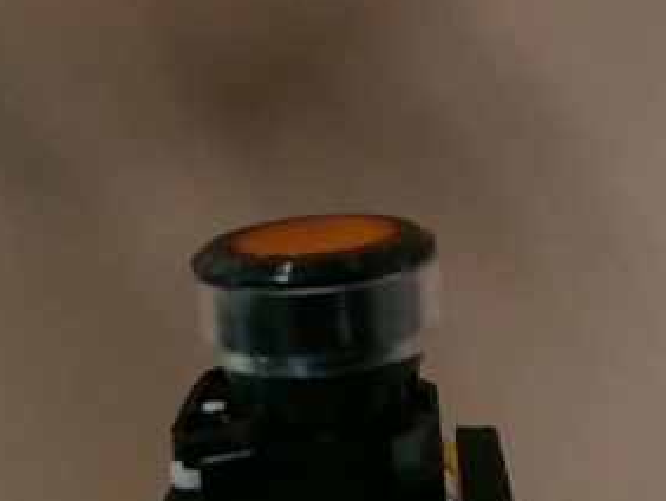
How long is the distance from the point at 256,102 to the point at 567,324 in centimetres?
15.2

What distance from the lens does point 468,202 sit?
353mm

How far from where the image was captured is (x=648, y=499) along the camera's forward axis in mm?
344

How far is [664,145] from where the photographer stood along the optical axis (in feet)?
1.083

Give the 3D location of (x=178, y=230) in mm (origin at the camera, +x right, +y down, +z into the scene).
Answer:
(-63, -9, 388)

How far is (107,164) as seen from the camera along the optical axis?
0.394 metres

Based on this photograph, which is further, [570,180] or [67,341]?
[67,341]

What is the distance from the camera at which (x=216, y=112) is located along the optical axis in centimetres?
37.9

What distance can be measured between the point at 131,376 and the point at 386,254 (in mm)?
292

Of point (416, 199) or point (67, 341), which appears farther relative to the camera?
point (67, 341)

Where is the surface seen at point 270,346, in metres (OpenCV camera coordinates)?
(-0.008, 0.012, 0.124)

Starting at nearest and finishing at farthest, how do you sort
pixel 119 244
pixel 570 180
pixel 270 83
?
pixel 570 180
pixel 270 83
pixel 119 244

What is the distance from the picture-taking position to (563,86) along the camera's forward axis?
0.339 metres

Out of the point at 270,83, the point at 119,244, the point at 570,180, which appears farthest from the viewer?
the point at 119,244

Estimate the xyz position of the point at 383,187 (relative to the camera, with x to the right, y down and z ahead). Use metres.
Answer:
(0.020, -0.025, 0.362)

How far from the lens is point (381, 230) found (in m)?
0.138

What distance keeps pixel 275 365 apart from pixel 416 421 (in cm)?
2.1

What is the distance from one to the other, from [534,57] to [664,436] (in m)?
0.150

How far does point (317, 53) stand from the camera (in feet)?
1.195

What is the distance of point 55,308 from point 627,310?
238 mm

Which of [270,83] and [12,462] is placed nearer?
[270,83]

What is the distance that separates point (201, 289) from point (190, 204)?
25.7 cm

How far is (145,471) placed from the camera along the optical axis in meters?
0.401
